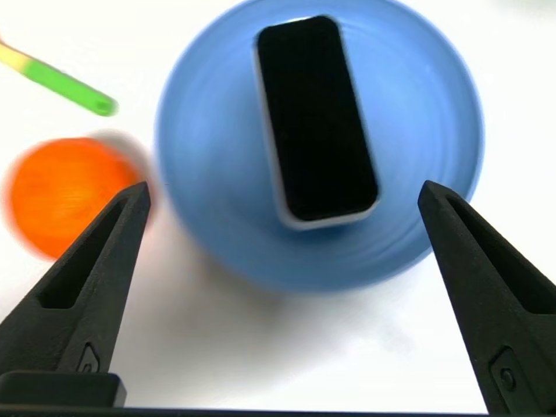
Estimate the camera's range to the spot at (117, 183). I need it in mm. 200
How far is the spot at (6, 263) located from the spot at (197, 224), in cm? 14.6
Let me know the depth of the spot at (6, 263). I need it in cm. 25.2
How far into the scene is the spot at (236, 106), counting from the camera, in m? 0.267
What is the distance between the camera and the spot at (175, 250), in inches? 10.0
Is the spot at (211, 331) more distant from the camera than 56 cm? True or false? False.
